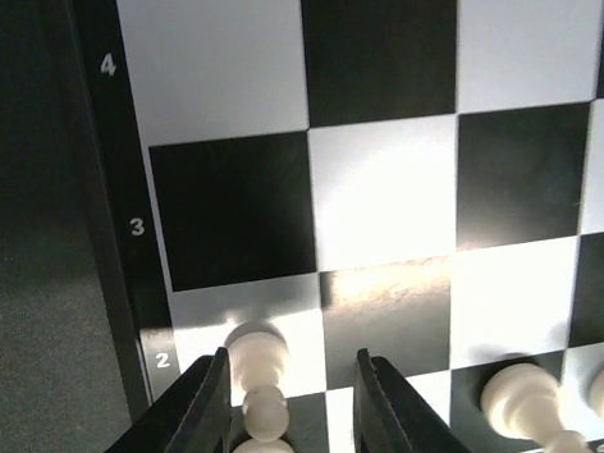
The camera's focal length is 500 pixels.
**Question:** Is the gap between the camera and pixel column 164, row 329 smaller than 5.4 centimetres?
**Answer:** no

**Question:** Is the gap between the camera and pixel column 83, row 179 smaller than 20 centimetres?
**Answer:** yes

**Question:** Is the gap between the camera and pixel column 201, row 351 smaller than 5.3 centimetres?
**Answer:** no

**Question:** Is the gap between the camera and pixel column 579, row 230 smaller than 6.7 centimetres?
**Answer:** no

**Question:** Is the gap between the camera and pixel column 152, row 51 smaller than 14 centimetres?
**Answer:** yes

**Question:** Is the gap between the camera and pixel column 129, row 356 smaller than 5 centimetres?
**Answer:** no

